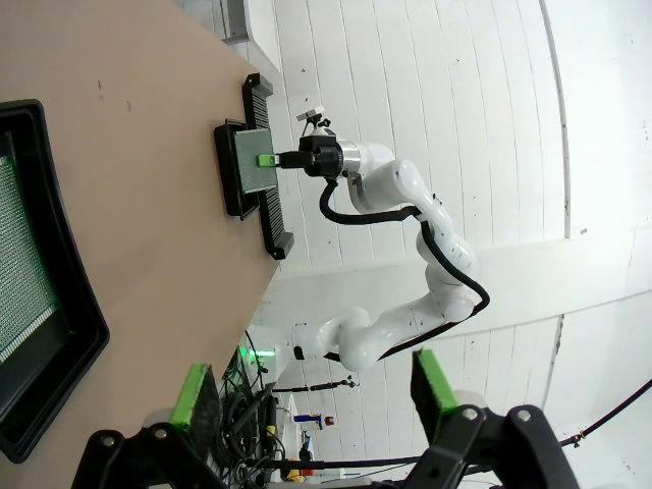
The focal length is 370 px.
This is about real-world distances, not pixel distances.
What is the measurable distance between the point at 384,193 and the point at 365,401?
2.138 m

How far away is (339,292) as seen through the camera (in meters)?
2.197

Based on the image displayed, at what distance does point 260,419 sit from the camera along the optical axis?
1.095 meters

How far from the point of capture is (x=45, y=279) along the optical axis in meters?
0.217

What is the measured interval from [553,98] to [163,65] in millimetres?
2330

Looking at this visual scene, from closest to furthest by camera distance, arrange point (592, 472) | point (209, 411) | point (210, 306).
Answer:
point (209, 411) < point (210, 306) < point (592, 472)

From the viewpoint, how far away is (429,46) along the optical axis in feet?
6.217

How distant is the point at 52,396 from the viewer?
0.179 meters

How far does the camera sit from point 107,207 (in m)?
0.308

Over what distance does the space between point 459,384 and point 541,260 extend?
1.013 m

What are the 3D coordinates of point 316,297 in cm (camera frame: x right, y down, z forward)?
(-4.9, 29.7, 221.3)

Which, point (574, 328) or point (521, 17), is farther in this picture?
point (574, 328)

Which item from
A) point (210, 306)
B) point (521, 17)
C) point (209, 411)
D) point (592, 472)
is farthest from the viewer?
point (592, 472)

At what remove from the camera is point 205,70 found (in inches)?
23.23

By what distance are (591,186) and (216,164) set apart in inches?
94.10

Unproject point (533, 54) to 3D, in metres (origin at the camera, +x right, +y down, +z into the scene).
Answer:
(1.324, -1.232, 1.839)

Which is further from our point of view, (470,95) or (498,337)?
(498,337)

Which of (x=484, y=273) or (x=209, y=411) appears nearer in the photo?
(x=209, y=411)

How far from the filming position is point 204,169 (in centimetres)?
57.0

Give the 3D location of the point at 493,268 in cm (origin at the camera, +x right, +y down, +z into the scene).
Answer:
(103.7, 12.0, 209.5)

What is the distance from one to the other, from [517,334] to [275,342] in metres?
1.884

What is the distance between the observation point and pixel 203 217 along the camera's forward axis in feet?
1.801

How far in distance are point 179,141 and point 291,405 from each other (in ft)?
3.672
